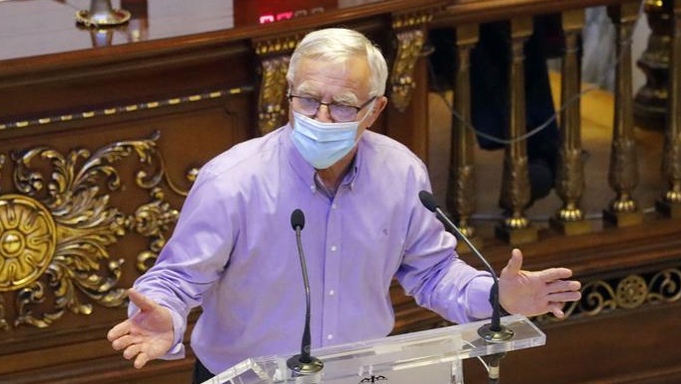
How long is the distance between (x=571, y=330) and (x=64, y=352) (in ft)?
5.03

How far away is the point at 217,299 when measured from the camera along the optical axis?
19.8ft

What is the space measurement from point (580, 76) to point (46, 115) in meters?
1.67

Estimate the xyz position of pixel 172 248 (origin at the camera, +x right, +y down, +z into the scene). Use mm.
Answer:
(-262, 88, 5819)

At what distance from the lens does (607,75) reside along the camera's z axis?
12.5m

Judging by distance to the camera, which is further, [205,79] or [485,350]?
[205,79]

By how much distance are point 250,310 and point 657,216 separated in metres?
3.18

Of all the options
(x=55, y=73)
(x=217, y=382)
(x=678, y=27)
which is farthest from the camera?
(x=678, y=27)

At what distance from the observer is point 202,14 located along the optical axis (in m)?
7.85

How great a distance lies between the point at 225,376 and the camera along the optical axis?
198 inches

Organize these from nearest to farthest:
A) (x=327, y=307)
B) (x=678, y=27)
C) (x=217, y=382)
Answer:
(x=217, y=382)
(x=327, y=307)
(x=678, y=27)

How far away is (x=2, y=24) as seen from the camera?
7.79 meters

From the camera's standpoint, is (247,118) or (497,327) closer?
(497,327)

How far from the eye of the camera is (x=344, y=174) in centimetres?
594

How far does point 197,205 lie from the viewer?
583 cm

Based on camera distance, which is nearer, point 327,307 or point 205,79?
point 327,307

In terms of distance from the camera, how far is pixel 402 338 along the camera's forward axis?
5230 millimetres

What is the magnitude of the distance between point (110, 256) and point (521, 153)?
1302mm

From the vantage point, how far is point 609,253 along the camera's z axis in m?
8.80

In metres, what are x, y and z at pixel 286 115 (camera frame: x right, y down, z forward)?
(-0.11, -0.16, 7.83)

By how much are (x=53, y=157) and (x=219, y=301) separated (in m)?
1.60

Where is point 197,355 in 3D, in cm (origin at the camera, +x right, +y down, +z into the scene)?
(-24, 27, 618)

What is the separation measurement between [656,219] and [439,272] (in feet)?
9.64
